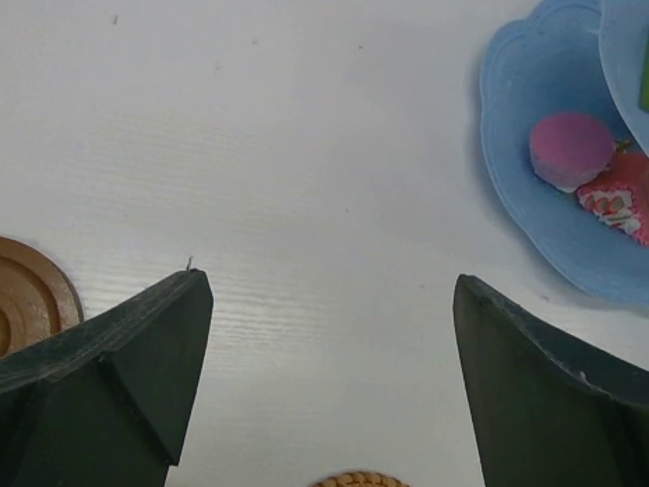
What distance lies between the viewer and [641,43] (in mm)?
305

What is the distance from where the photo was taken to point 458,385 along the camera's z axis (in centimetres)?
34.6

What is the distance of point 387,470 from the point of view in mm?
325

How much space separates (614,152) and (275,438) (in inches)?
11.70

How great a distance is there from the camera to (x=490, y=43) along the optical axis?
391 mm

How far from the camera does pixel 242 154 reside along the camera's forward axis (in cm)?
35.3

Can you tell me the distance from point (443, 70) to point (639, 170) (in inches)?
6.10

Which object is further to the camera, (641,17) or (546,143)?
(546,143)

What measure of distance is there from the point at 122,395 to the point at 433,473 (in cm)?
27.9

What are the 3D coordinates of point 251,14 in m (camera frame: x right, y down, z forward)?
(-0.051, -0.161, 0.379)

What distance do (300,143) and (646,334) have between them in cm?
28.2

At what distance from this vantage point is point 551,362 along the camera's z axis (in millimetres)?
84

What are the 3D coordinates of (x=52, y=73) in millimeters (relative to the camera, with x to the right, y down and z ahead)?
(-169, -106, 340)

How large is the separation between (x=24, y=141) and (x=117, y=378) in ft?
0.94

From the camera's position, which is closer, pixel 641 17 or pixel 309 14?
pixel 641 17

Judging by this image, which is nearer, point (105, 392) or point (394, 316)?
point (105, 392)

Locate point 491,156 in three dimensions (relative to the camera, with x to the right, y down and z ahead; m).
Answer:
(0.116, -0.060, 0.373)

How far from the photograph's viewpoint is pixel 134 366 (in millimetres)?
99

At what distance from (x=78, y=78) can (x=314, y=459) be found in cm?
27.2

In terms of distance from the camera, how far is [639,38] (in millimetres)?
305

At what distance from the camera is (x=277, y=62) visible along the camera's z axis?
1.227 feet

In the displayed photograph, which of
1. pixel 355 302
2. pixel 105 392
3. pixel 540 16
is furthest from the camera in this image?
pixel 540 16

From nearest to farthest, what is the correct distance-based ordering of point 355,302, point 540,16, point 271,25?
point 355,302 → point 271,25 → point 540,16
